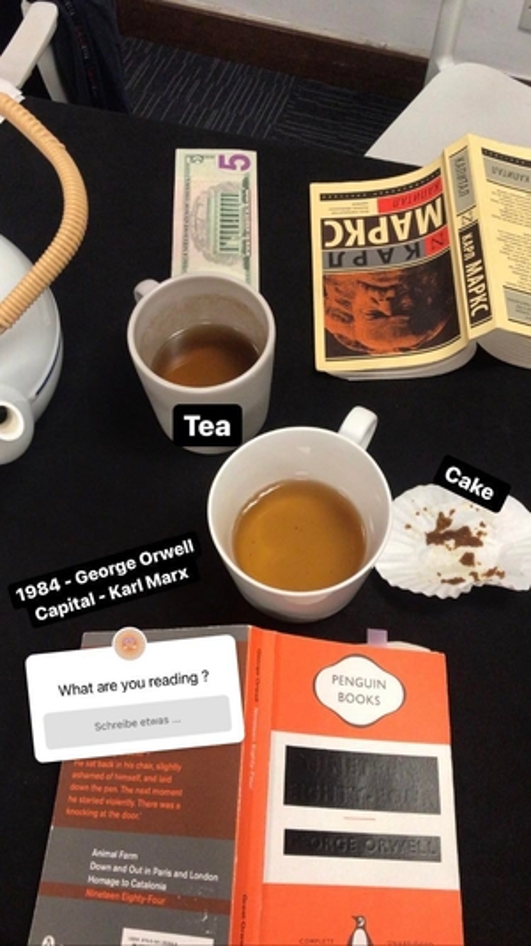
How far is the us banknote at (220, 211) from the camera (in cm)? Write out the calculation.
Edges: (219, 149), (216, 273)
Actual size ≈ 12.3 cm
Apparent size = √((219 - 216)² + (273 - 149)²) = 124 px
Focal length ≈ 770 px
Distance = focal length × actual size / apparent size = 770 × 12.3 / 124 = 76.4 cm
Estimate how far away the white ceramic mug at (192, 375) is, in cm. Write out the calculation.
Edges: (203, 274), (203, 454)
Actual size ≈ 14.2 cm
Apparent size = 454 - 274 = 180 px
Distance = focal length × actual size / apparent size = 770 × 14.2 / 180 = 60.7 cm
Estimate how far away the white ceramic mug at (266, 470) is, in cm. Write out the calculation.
Edges: (298, 427), (298, 621)
Actual size ≈ 14.1 cm
Apparent size = 621 - 427 = 194 px
Distance = focal length × actual size / apparent size = 770 × 14.1 / 194 = 56.0 cm
